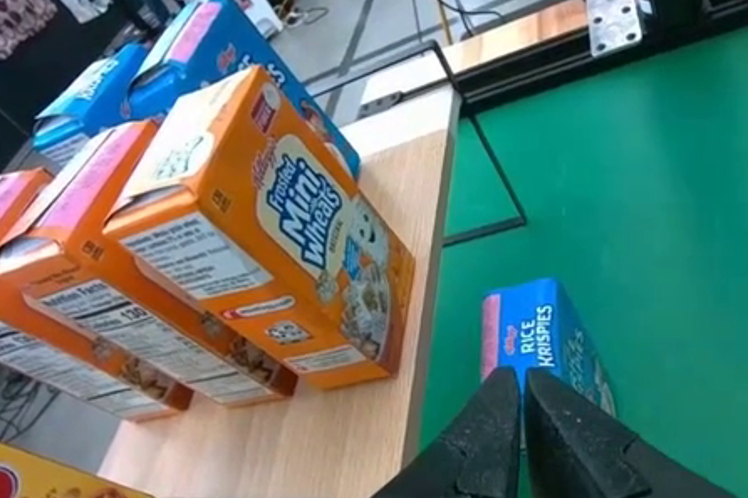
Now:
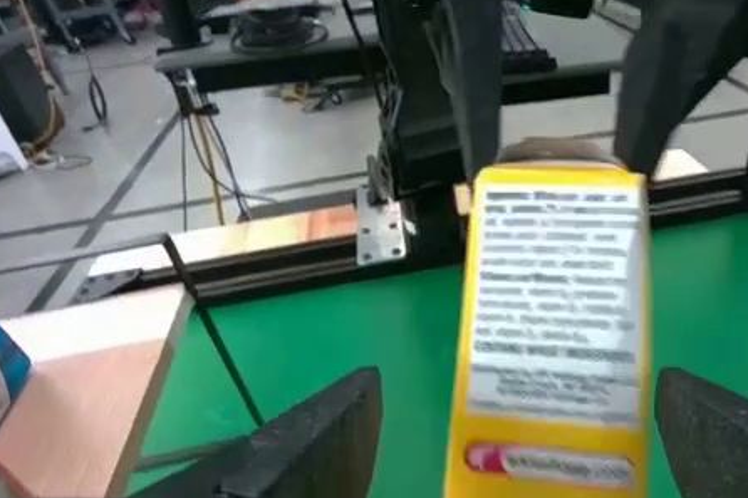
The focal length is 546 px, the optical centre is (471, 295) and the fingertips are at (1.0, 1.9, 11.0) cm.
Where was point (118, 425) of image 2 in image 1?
[427, 201]
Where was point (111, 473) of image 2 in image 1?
[430, 244]
